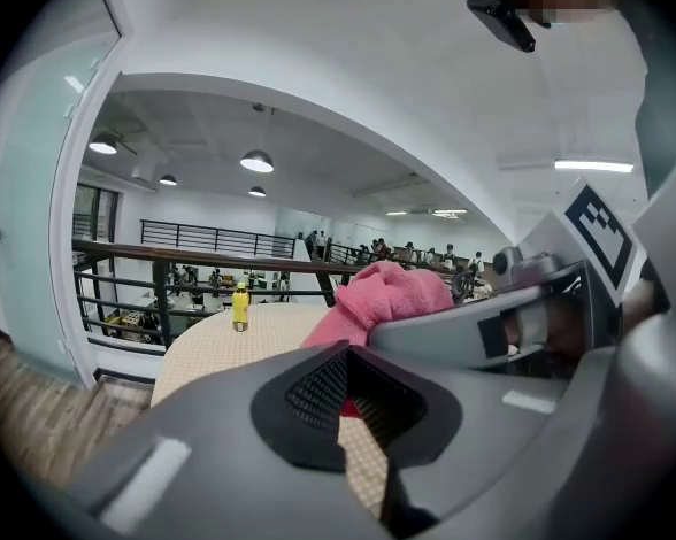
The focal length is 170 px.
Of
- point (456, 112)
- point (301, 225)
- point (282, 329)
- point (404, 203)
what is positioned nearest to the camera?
point (282, 329)

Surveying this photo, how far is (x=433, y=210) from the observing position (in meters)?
6.268

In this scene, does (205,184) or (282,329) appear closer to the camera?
(282,329)

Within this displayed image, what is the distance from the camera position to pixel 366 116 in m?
1.283

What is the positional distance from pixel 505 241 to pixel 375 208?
5.598 metres

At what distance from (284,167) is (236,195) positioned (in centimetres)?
241.8

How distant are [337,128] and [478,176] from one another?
312.0 cm

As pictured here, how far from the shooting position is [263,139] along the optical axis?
13.569 ft

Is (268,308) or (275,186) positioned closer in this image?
(268,308)

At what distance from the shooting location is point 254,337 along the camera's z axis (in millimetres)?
735

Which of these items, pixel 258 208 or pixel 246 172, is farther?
pixel 258 208

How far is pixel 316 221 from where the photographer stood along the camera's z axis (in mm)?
8416

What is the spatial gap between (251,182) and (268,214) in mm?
1633

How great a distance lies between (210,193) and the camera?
582.1 centimetres

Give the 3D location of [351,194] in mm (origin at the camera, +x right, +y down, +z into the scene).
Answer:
(599, -3527, 7618)

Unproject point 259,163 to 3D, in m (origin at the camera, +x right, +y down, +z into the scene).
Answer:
(-1.363, -1.786, 2.508)

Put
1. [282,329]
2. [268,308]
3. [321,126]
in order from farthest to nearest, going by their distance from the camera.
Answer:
[321,126] → [268,308] → [282,329]

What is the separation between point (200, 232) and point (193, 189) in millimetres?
1761

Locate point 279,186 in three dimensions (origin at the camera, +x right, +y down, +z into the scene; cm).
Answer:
(-246.5, -345.9, 660.3)

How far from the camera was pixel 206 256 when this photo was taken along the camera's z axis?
40.82 inches

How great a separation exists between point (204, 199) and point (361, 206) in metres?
6.838

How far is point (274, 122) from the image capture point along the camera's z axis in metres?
3.370

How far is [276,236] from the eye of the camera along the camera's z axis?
7.872 metres
